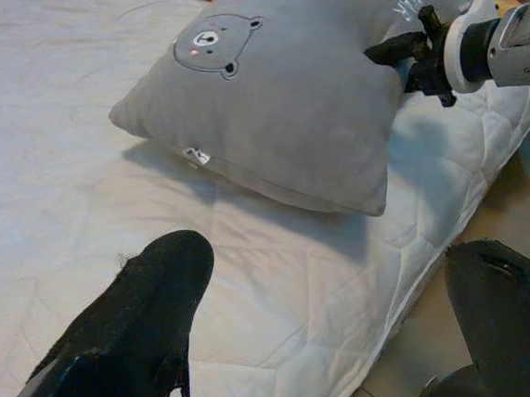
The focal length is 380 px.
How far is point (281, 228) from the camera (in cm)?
37.9
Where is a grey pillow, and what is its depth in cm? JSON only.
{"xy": [266, 93], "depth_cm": 31.8}
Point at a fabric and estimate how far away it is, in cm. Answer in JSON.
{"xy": [309, 291], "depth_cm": 35.1}
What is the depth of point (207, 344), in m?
0.31
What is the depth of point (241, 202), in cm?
39.3
